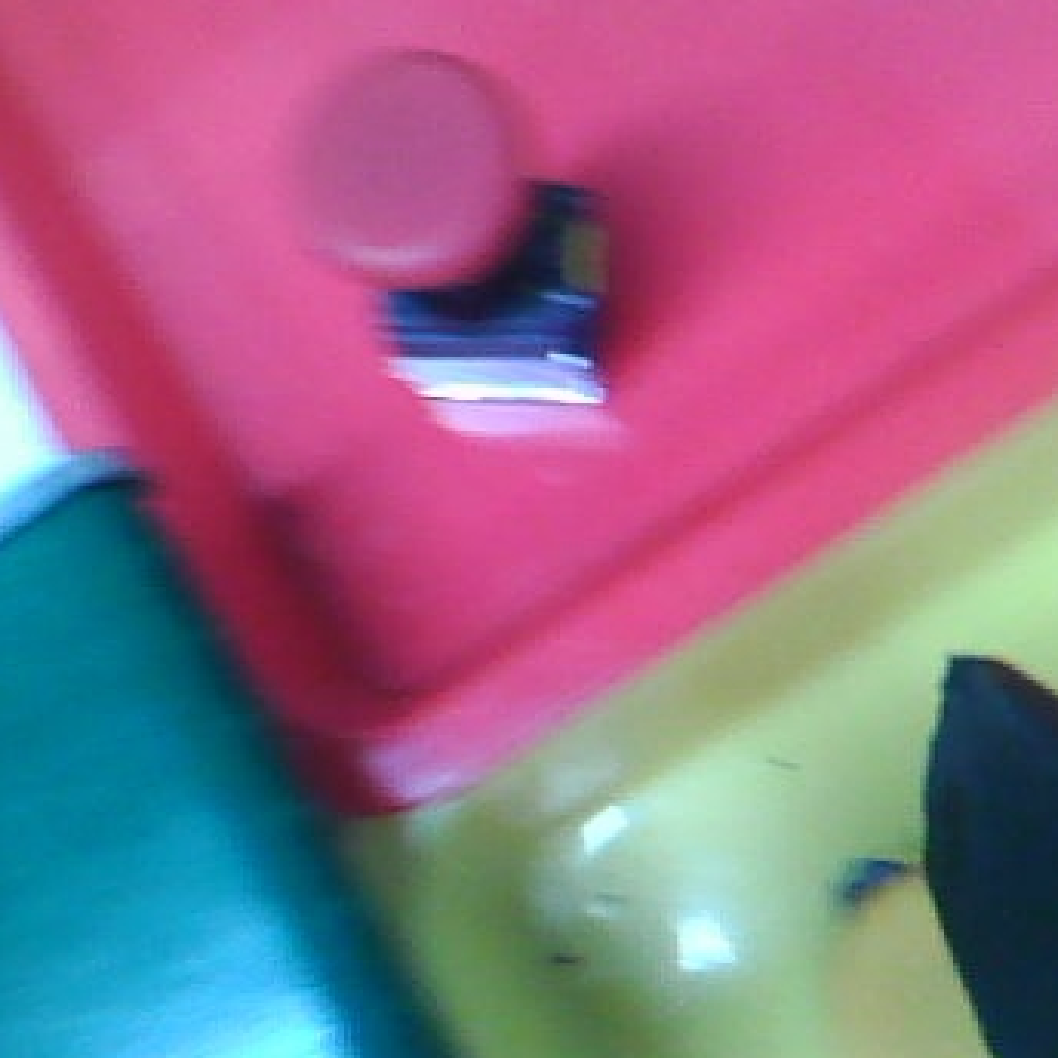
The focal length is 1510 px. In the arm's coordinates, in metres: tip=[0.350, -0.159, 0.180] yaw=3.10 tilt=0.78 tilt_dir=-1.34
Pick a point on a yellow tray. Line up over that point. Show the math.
Yellow tray: pixel (653, 979)
Where the gripper would land: (686, 911)
Error right in the picture ≈ -0.007 m
Error up in the picture ≈ -0.010 m
Picture right, in the arm's axes = (cos(yaw), sin(yaw)) = (cos(3.10), sin(3.10)) = (-0.999, 0.042)
Picture up, in the arm's axes = (-sin(yaw), cos(yaw)) = (-0.042, -0.999)
Move = error right · picture right + error up · picture up = -0.007 · (-0.999, 0.042) + (-0.010) · (-0.042, -0.999) = (0.007, 0.010) m
Goal = tip + move = (0.350, -0.159) + (0.007, 0.010) = (0.357, -0.149) m
Distance to move = √(0.007² + 0.010²) = 0.012 m
Already lined up (within 0.02 m)? 0.012 < 0.02, so yes
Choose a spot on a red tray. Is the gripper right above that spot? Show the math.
Red tray: pixel (948, 19)
Where the gripper would land: (686, 911)
Error right in the picture ≈ 0.065 m
Error up in the picture ≈ 0.162 m
Picture right, in the arm's axes = (cos(yaw), sin(yaw)) = (cos(3.10), sin(3.10)) = (-0.999, 0.042)
Picture up, in the arm's axes = (-sin(yaw), cos(yaw)) = (-0.042, -0.999)
Move = error right · picture right + error up · picture up = 0.065 · (-0.999, 0.042) + 0.162 · (-0.042, -0.999) = (-0.072, -0.159) m
Goal = tip + move = (0.350, -0.159) + (-0.072, -0.159) = (0.278, -0.318) m
Distance to move = √((-0.072)² + (-0.159)²) = 0.175 m
Lined up (within 0.02 m)? 0.175 ≥ 0.02, so no
